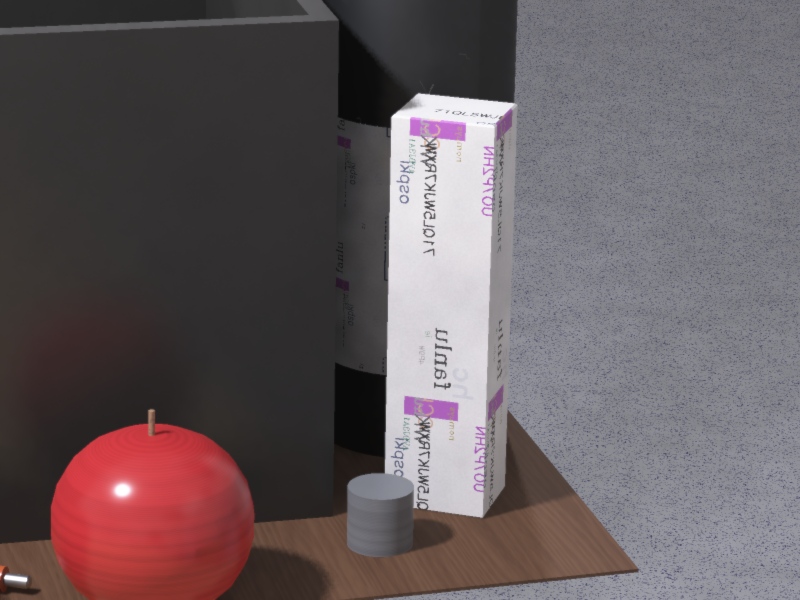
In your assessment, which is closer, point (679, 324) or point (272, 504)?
point (272, 504)

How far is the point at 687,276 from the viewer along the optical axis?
4143 mm

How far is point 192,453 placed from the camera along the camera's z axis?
45.88 inches

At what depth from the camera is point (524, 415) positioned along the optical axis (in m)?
3.649

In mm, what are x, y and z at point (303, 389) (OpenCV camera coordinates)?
(-41, 38, 1261)

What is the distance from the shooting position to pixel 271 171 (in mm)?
1225

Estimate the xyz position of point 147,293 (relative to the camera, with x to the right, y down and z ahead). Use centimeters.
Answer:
(-10.4, -0.3, 123.0)

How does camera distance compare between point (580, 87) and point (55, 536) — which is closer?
point (55, 536)

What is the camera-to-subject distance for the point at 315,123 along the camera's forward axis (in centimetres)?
122.2

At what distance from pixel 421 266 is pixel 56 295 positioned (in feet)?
0.505

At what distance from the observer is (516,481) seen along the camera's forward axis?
132.4 centimetres

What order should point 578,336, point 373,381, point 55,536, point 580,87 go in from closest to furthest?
point 55,536
point 373,381
point 578,336
point 580,87

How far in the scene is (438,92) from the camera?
128.8 centimetres

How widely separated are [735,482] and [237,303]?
2.282m

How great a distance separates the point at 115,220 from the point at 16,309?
5.5 centimetres

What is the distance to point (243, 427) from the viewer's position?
1261 mm

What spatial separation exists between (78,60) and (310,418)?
188mm
